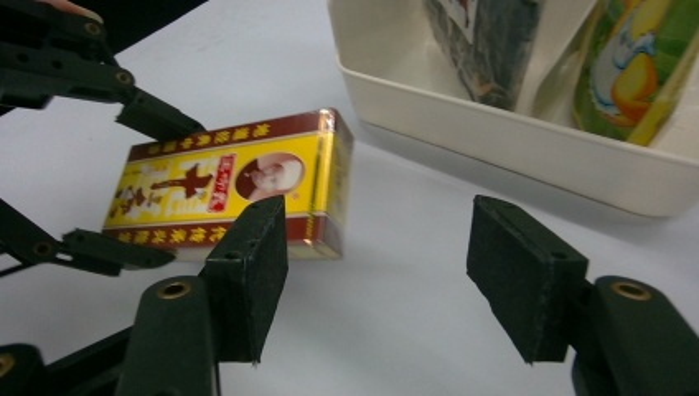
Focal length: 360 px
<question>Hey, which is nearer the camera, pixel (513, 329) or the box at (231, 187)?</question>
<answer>pixel (513, 329)</answer>
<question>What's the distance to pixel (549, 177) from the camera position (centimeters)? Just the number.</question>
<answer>19.8</answer>
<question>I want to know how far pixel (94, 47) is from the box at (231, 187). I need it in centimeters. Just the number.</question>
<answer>8.8</answer>
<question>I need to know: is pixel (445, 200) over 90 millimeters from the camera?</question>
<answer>Yes</answer>
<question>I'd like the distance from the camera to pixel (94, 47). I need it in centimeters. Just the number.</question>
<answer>15.7</answer>
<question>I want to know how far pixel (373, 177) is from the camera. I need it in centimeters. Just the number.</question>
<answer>24.1</answer>
